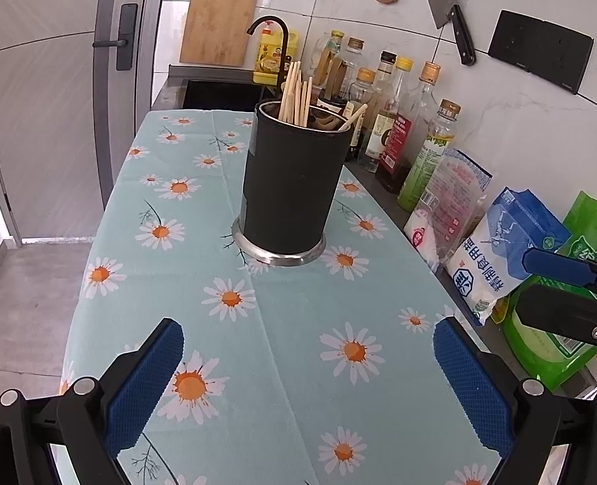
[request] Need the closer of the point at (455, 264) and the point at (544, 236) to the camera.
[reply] I'd say the point at (544, 236).
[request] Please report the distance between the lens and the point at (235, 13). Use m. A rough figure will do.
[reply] I'd say 0.94 m.
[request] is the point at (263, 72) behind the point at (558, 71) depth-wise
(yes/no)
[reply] yes
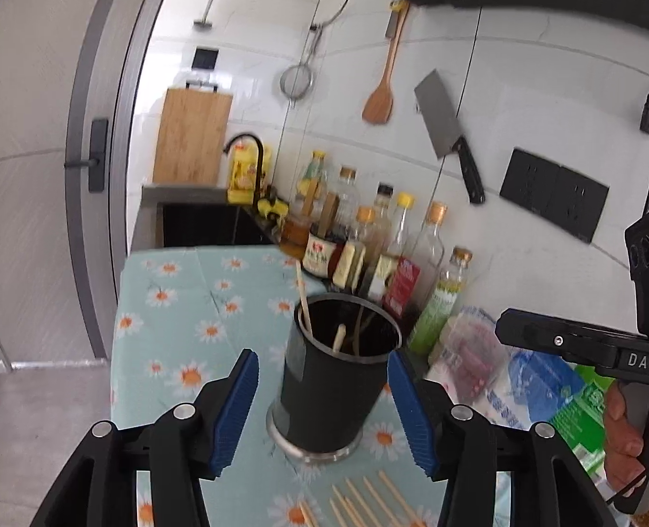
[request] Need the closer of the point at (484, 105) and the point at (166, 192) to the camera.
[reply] I'd say the point at (484, 105).
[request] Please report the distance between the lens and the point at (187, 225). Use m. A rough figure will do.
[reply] I'd say 1.02 m.
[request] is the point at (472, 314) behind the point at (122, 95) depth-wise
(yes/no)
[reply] no
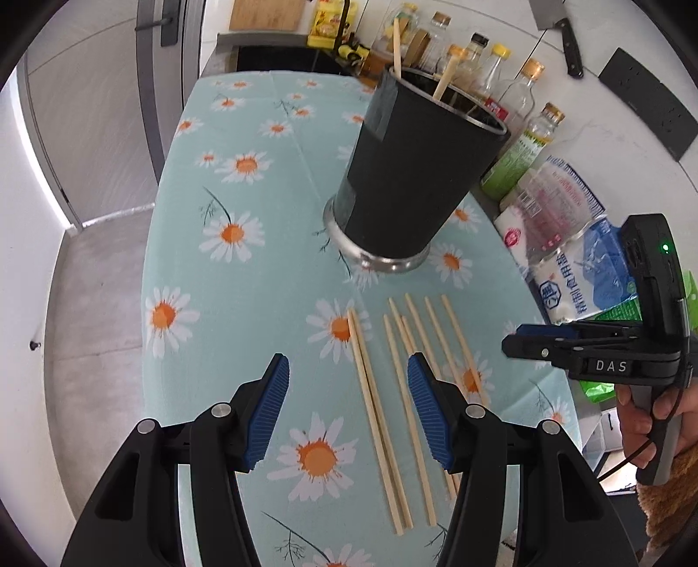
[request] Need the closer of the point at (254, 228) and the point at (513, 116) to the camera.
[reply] I'd say the point at (254, 228).
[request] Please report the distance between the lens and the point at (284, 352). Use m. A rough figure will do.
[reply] I'd say 0.20 m.
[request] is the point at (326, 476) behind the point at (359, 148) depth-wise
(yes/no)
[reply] no
